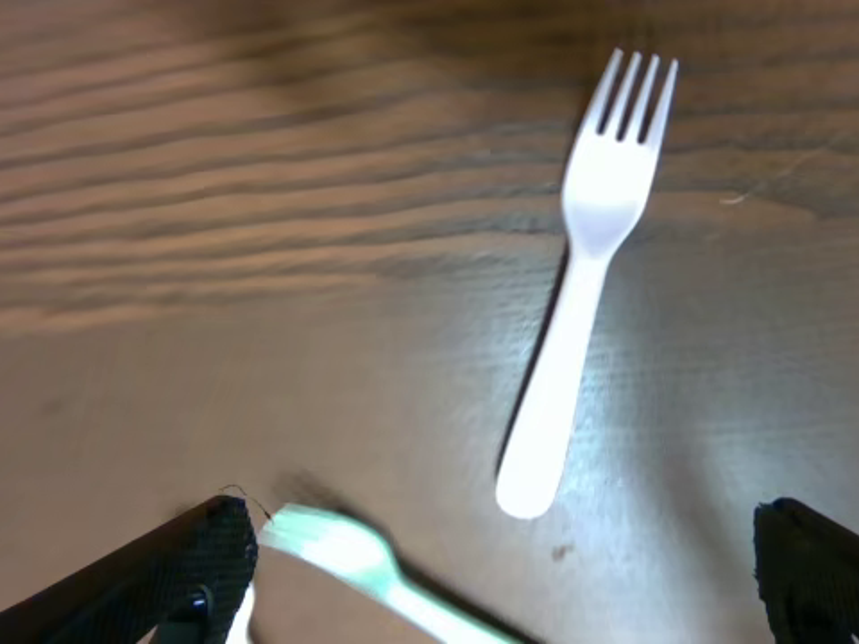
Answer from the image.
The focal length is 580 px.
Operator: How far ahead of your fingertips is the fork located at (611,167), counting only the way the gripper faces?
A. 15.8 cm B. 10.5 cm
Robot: B
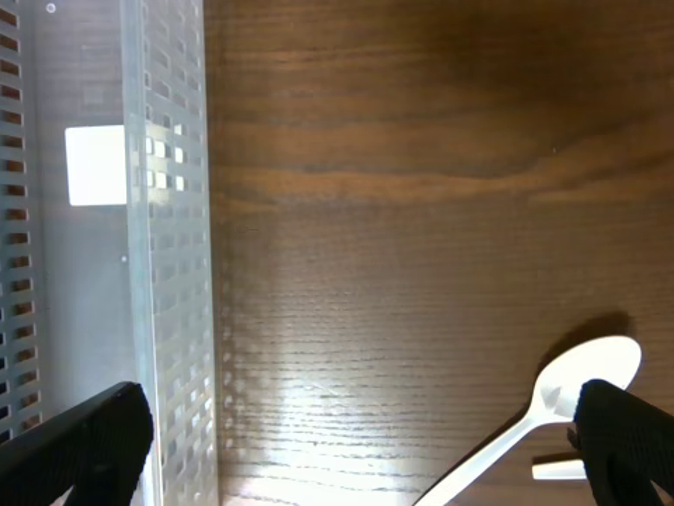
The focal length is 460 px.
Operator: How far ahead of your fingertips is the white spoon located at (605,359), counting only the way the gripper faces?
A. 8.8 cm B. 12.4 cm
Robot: B
